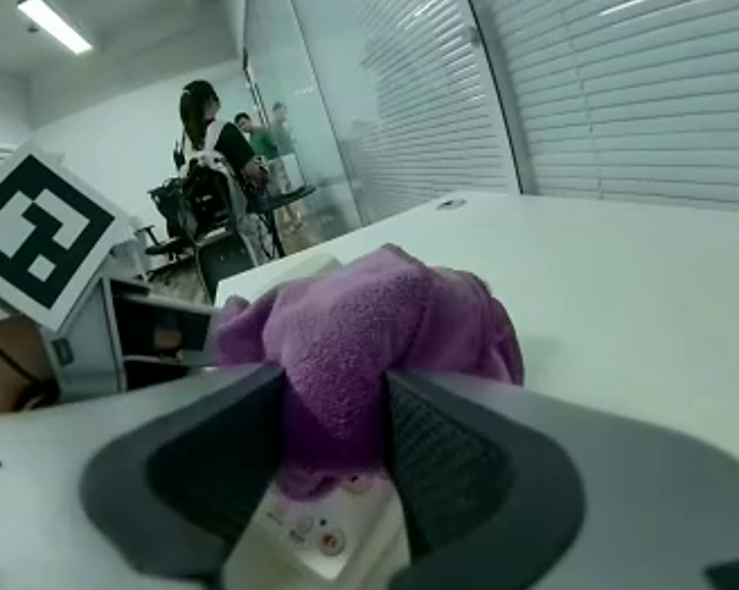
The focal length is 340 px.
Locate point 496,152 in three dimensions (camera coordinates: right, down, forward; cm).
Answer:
(27.1, -28.2, 64.5)

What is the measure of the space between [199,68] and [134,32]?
105.9cm

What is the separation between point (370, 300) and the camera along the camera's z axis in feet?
0.363

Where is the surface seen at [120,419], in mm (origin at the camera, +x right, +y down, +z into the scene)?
(-52, 30, 65)

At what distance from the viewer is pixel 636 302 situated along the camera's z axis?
0.279 metres

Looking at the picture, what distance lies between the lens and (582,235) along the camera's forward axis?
0.418 meters

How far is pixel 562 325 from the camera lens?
0.295 meters

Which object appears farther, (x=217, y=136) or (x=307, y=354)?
(x=217, y=136)

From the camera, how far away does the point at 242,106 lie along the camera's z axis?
373.7 centimetres

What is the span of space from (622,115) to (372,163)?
0.975 m

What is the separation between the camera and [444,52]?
2.004 ft

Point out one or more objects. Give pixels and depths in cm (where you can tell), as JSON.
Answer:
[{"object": "keypad", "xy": [325, 537]}, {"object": "purple cloth", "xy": [368, 327], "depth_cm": 10.8}]

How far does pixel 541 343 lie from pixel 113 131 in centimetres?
487.4

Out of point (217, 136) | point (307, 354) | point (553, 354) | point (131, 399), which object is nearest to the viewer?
point (131, 399)

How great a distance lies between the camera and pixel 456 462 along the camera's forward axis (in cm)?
8.1

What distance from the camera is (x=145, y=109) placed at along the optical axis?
3.280 metres

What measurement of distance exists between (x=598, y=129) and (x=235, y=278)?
0.707 meters

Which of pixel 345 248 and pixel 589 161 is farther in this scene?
pixel 345 248
